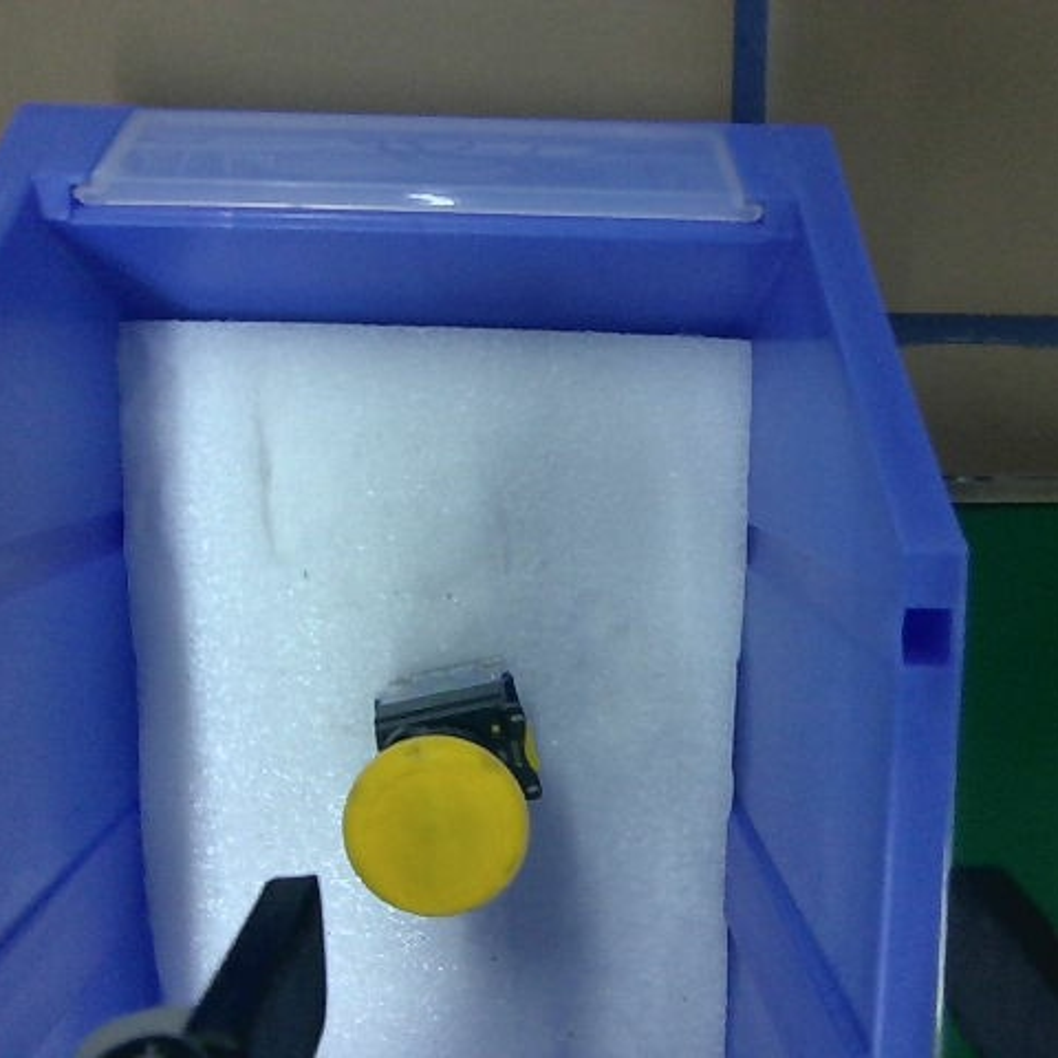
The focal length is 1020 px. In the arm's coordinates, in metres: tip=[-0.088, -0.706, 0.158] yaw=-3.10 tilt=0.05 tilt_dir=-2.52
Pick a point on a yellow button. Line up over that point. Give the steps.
Yellow button: pixel (437, 810)
Where the gripper would land: (579, 698)
Error right in the picture ~ -0.034 m
Error up in the picture ~ -0.003 m
Picture right, in the arm's axes = (cos(yaw), sin(yaw)) = (cos(-3.10), sin(-3.10)) = (-0.999, -0.042)
Picture up, in the arm's axes = (-sin(yaw), cos(yaw)) = (0.042, -0.999)
Move = error right * picture right + error up * picture up = -0.034 * (-0.999, -0.042) + (-0.003) * (0.042, -0.999) = (0.034, 0.004) m
Target = tip + move = (-0.088, -0.706) + (0.034, 0.004) = (-0.054, -0.702) m
Length of the move = sqrt(0.034**2 + 0.004**2) = 0.034 m
Lined up before the move (within 0.02 m)? 0.034 >= 0.02, so no
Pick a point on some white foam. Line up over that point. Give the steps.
White foam: pixel (369, 505)
Where the gripper would land: (579, 698)
Error right in the picture ~ -0.057 m
Error up in the picture ~ 0.055 m
Picture right, in the arm's axes = (cos(yaw), sin(yaw)) = (cos(-3.10), sin(-3.10)) = (-0.999, -0.042)
Picture up, in the arm's axes = (-sin(yaw), cos(yaw)) = (0.042, -0.999)
Move = error right * picture right + error up * picture up = -0.057 * (-0.999, -0.042) + 0.055 * (0.042, -0.999) = (0.059, -0.053) m
Target = tip + move = (-0.088, -0.706) + (0.059, -0.053) = (-0.029, -0.759) m
Length of the move = sqrt(0.059**2 + (-0.053)**2) = 0.079 m
Lined up before the move (within 0.02 m)? 0.079 >= 0.02, so no
